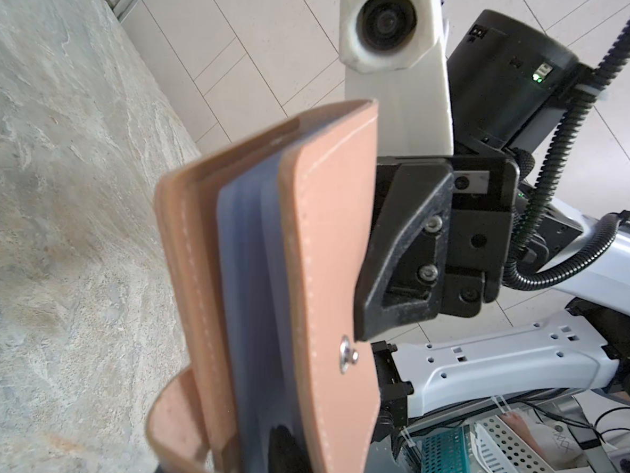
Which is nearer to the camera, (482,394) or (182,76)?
(482,394)

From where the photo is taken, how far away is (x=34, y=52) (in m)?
0.356

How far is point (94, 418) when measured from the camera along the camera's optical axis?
0.229m

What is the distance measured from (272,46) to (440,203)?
0.617m

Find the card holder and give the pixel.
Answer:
[325, 261]

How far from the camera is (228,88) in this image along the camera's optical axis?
2.288 ft

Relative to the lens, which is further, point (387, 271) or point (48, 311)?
point (48, 311)

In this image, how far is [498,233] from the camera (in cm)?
19.2

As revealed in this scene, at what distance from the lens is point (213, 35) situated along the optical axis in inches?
26.59

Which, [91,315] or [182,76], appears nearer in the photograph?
[91,315]

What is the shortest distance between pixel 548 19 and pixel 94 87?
0.674 meters

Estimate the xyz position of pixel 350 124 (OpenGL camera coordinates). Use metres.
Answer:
(0.007, 0.024, -0.087)

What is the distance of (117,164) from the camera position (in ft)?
1.303

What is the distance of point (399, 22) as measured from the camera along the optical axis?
0.162 meters

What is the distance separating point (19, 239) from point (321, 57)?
58.7 centimetres

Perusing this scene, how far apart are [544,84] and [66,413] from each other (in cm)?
34.4

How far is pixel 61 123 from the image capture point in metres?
0.340

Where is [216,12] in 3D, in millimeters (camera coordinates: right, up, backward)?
(-193, 406, -666)
